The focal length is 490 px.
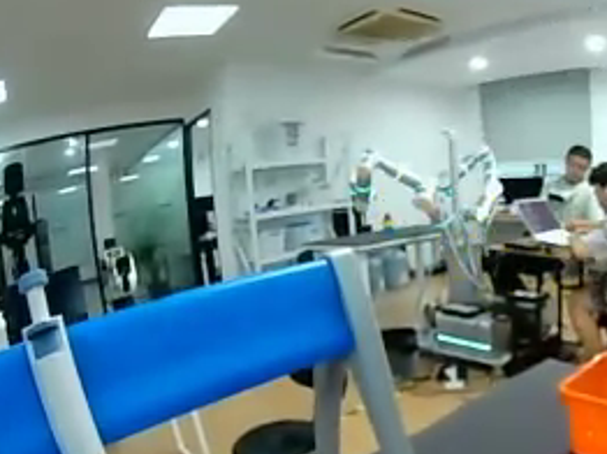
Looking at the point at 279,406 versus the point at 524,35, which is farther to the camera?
the point at 524,35

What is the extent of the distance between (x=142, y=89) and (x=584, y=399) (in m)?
5.590

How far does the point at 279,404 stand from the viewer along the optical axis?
2.642 meters

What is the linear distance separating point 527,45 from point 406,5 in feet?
4.961

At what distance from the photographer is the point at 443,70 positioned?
18.277 ft

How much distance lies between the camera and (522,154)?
5.798 meters

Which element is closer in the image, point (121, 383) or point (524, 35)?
point (121, 383)

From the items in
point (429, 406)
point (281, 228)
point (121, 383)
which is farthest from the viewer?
point (281, 228)

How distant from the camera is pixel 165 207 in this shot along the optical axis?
5.952m

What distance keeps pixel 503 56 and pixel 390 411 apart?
5.329 m

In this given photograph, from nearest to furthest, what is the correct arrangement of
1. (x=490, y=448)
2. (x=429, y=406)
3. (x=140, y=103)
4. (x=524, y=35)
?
1. (x=490, y=448)
2. (x=429, y=406)
3. (x=524, y=35)
4. (x=140, y=103)

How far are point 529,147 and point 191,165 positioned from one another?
13.740ft

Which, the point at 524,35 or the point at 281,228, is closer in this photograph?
the point at 524,35

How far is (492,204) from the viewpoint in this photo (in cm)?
307.3

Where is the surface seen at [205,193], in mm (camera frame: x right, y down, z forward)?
(-1240, -452, 6074)

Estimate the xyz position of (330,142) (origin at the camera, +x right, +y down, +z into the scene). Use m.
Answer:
(0.250, -0.923, 5.385)

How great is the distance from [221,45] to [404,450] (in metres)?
4.506

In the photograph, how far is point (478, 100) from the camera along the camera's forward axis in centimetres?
632.2

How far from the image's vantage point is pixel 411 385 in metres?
2.572

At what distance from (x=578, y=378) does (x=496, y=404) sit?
0.544 feet

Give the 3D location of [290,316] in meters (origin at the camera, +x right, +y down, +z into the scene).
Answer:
(-0.009, 0.059, 0.329)

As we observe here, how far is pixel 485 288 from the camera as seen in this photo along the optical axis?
2959mm

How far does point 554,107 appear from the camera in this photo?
5.353m
